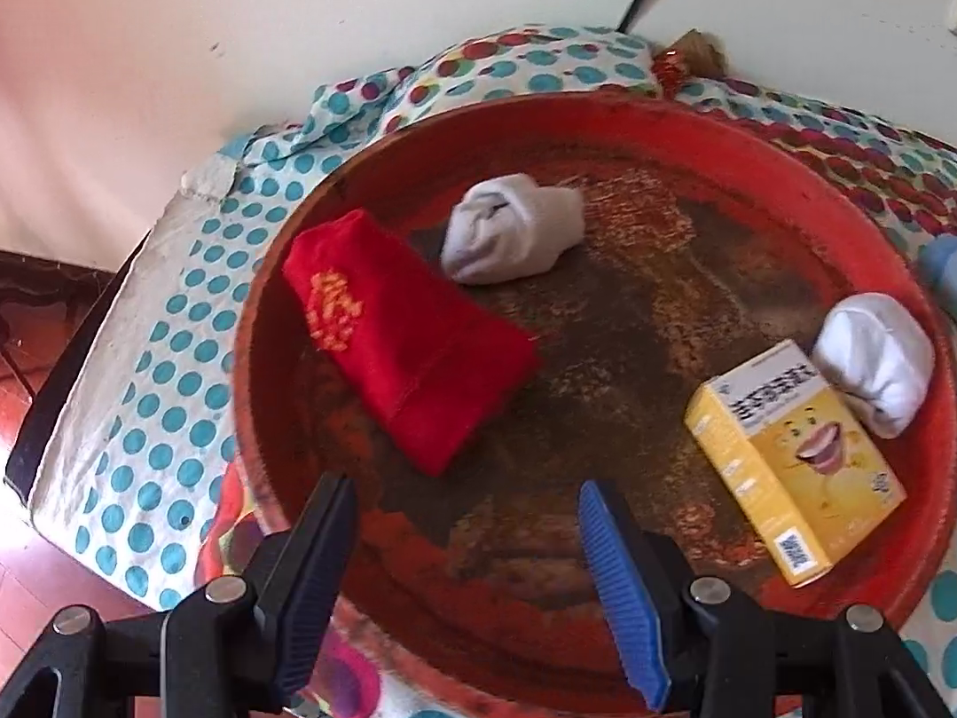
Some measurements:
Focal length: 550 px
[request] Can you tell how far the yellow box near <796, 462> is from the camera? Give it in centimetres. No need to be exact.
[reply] approx. 17 centimetres
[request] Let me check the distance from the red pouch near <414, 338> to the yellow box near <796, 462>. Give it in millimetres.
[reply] approx. 146 millimetres
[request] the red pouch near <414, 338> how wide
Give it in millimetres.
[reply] approx. 54 millimetres
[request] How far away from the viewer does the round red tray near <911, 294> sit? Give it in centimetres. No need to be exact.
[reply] approx. 21 centimetres
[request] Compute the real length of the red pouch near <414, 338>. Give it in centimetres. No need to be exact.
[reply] approx. 10 centimetres
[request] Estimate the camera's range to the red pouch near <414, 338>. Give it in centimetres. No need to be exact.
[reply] approx. 19 centimetres
